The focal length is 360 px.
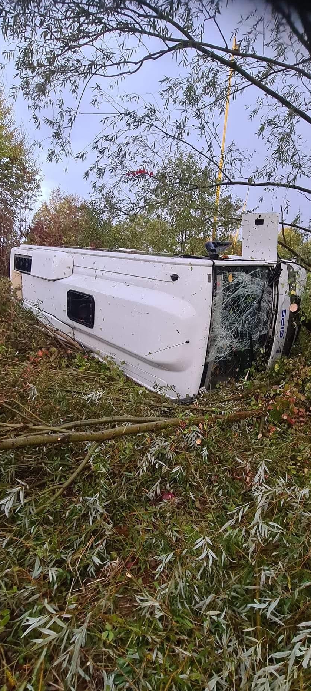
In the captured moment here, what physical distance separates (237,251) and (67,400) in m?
5.18

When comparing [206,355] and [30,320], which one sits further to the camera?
[30,320]

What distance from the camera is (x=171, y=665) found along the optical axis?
1.27 m

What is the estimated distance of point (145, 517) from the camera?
1992 mm

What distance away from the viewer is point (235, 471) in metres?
2.42

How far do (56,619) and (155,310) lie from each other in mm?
2560

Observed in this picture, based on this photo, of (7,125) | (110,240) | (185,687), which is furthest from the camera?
(7,125)

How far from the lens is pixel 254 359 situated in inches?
141

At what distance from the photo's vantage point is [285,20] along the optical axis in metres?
1.84

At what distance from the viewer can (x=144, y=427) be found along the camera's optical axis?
247cm

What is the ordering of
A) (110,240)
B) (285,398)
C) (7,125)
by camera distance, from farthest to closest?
1. (7,125)
2. (110,240)
3. (285,398)

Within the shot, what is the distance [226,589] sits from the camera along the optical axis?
1.48m

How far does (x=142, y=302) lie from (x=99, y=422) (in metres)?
1.62

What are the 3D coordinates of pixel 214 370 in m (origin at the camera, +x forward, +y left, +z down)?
(3.31, -0.54, 0.23)

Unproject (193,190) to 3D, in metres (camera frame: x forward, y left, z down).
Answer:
(4.94, -0.52, -2.08)

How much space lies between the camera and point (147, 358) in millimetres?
3599

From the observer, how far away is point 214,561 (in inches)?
64.4

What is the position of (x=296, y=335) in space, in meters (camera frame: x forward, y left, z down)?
(3.97, -1.55, -0.11)

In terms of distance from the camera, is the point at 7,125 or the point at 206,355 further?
the point at 7,125

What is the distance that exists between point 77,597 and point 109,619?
0.18 metres

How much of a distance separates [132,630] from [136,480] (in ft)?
3.20

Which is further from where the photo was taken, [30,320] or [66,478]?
[30,320]

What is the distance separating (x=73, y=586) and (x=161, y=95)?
4.66 m
